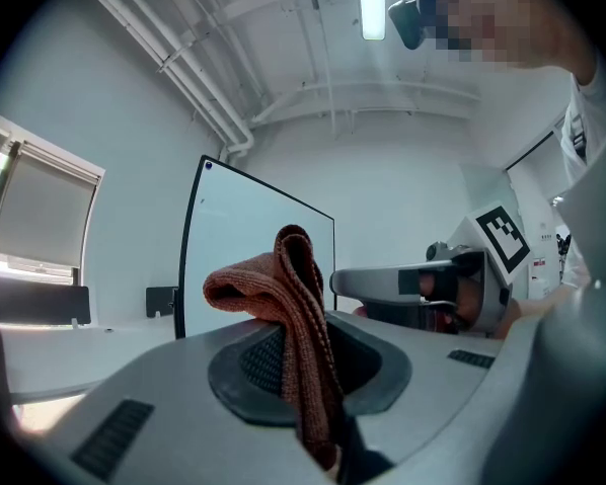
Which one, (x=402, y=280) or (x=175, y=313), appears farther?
(x=175, y=313)

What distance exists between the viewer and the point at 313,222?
3.929 feet

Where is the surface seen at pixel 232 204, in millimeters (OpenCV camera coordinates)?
(-333, -181, 673)

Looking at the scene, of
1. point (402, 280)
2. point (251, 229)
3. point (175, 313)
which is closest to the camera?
point (402, 280)

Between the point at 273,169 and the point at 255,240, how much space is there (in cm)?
162.9

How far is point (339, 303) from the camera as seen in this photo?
145.6 cm

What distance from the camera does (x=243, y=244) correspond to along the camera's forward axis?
2.338ft

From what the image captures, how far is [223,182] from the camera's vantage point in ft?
2.093

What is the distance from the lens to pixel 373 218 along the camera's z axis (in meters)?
1.570

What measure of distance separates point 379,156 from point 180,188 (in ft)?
7.500

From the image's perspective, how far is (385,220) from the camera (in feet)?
5.021

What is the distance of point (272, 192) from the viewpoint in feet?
2.871

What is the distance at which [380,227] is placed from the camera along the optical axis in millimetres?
1534

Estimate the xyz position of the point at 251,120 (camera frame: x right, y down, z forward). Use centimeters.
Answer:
(-65.3, -154.3, 157.4)

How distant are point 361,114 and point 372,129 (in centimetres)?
36.7

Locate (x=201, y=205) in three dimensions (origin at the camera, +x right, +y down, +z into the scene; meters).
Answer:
(-0.422, -0.154, 0.556)

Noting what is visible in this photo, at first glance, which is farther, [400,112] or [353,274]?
[400,112]

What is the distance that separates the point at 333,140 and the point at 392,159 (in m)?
0.833

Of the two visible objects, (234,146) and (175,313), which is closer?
(175,313)

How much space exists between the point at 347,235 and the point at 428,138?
1.844 meters

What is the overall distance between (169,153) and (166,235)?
784mm

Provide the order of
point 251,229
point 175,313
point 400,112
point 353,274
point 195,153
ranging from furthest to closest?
point 400,112 → point 195,153 → point 251,229 → point 175,313 → point 353,274

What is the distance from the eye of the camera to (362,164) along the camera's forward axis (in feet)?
5.558
